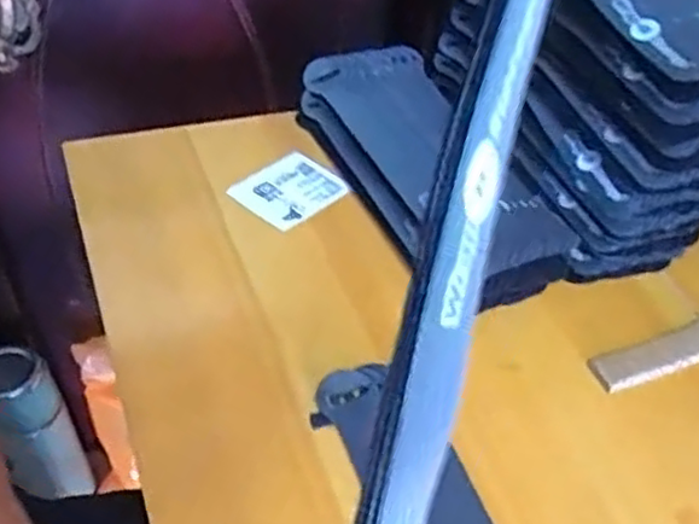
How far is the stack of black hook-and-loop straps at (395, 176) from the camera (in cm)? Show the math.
Opposite edges: (325, 57), (532, 296)
Physical size ≈ 18.1 cm
Apparent size = √((532 - 325)² + (296 - 57)²) = 316 px
Focal length ≈ 770 px
Depth = focal length × physical size / apparent size = 770 × 18.1 / 316 = 44.1 cm
